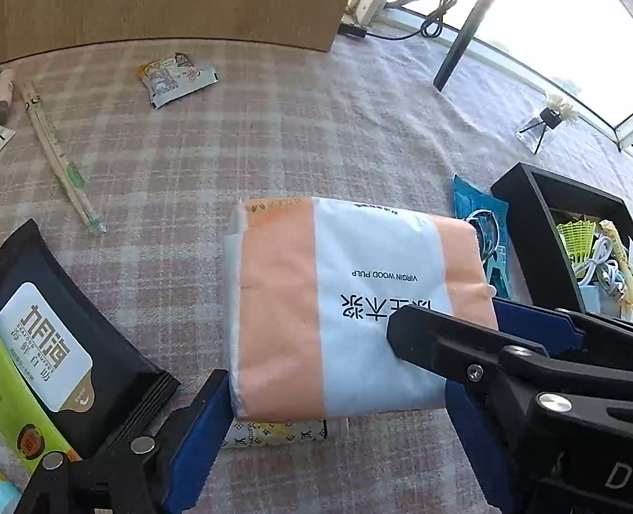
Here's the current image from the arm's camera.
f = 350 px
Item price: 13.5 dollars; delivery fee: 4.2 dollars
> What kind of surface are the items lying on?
A checked cloth
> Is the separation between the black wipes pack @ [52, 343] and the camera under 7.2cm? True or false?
False.
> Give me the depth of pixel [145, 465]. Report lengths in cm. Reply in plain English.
As far as I can tell, pixel [145, 465] is 6.2cm from the camera.
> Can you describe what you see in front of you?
My gripper's jaws are around a peach and white soft pack on a checked cloth, with other packets, a paper-wrapped stick and a black box of odds and ends nearby.
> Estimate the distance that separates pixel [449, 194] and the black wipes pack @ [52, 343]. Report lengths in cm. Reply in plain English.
Measured point to point, pixel [449, 194] and the black wipes pack @ [52, 343] are 32.1cm apart.
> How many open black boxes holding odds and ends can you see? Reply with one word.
One
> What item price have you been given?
13.5 dollars
